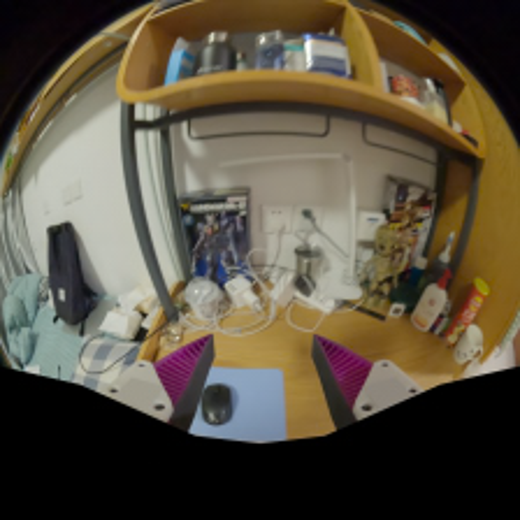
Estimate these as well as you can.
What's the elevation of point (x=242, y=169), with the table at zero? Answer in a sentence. Relative to the table, the height of point (x=242, y=169) is 36.0 cm.
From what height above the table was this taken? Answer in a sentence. The lens's height over the table is 42.7 cm.
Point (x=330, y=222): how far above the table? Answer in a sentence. Measured up from the table, point (x=330, y=222) is at 19.8 cm.
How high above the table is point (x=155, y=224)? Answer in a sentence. Point (x=155, y=224) is 22.1 cm above the table.
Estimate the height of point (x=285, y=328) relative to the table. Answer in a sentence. Relative to the table, the height of point (x=285, y=328) is 0.0 cm.
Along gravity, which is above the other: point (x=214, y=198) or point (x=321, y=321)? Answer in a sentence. The one that's higher is point (x=214, y=198).
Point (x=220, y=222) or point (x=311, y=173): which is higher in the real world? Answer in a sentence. The one that's higher is point (x=311, y=173).
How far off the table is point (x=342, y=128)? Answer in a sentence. Point (x=342, y=128) is 48.8 cm above the table.
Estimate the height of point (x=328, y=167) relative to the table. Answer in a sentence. Measured up from the table, point (x=328, y=167) is at 36.7 cm.
